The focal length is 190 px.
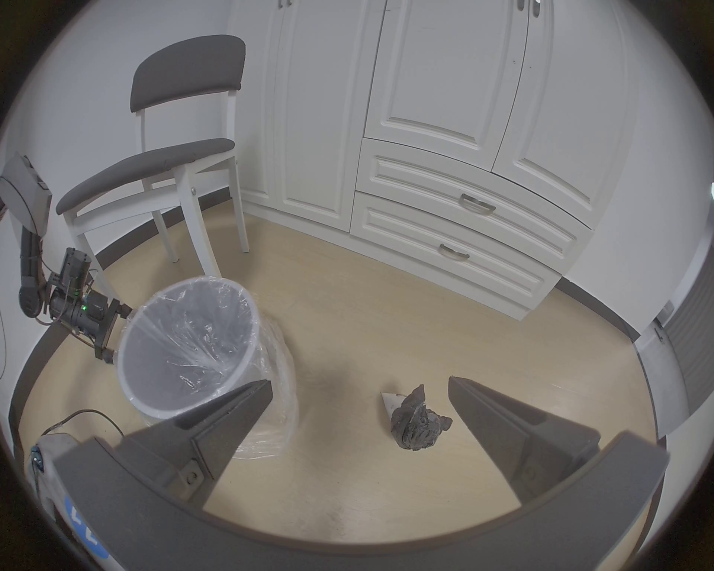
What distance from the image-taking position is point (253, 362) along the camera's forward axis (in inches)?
8.26

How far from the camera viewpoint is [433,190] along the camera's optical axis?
20.97 inches

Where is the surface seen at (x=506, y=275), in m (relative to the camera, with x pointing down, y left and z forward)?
(-0.036, -0.523, 0.573)

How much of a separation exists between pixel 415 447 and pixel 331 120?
87.5 centimetres

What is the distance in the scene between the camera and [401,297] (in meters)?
0.663

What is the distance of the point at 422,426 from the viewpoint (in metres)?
0.234

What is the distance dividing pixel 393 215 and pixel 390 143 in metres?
0.239

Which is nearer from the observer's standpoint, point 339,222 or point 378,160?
point 378,160

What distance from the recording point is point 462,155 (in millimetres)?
440

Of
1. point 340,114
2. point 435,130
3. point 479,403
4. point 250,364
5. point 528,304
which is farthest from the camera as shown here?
point 528,304

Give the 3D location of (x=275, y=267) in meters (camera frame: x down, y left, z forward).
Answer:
(-0.067, 0.304, 0.685)

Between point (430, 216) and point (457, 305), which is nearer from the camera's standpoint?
point (430, 216)

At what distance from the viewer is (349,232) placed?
785 millimetres

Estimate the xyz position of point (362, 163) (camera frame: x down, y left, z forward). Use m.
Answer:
(-0.406, -0.016, 0.575)

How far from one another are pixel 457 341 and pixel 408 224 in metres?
0.420

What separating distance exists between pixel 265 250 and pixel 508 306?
1.009m

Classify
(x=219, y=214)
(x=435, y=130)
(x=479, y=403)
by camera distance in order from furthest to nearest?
(x=219, y=214) > (x=435, y=130) > (x=479, y=403)

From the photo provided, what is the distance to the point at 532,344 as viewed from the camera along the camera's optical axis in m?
0.567

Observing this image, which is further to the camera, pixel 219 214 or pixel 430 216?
pixel 219 214

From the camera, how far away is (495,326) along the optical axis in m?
0.617

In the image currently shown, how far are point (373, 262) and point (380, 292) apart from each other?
6.84 inches

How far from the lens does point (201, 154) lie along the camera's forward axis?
0.246 m

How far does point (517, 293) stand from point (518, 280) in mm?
58
